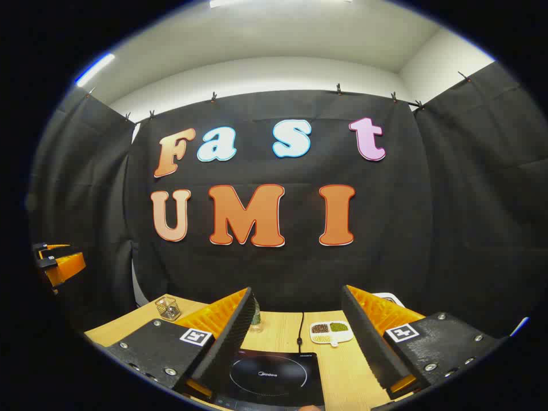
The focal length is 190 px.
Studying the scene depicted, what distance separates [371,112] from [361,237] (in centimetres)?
78.6

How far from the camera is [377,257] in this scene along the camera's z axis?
70.6 centimetres

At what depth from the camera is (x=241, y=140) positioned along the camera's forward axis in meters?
0.87

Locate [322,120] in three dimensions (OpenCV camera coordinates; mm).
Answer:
(240, -502, 827)

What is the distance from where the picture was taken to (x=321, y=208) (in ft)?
2.53

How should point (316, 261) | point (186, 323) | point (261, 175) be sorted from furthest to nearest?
1. point (261, 175)
2. point (316, 261)
3. point (186, 323)

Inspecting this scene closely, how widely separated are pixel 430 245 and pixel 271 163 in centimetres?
93.5

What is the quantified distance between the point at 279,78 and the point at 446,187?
1.27m

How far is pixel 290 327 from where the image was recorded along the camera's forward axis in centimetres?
57.5

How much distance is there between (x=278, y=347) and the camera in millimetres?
446

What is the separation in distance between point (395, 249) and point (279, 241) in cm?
55.2

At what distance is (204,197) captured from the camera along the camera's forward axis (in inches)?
33.51

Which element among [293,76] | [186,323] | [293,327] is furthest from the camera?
[293,76]

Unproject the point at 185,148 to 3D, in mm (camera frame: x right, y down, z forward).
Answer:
(-516, -370, 909)

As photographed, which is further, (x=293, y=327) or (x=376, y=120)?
(x=376, y=120)

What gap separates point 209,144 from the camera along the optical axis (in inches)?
34.89

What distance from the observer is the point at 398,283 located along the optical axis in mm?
667

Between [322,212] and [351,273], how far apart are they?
348mm

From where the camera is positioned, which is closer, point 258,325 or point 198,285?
point 258,325

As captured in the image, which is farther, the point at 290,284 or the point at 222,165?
the point at 222,165

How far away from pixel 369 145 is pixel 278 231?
64.8 cm

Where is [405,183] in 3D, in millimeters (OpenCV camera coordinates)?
(637, -129, 719)

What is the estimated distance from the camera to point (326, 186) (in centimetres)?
77.8
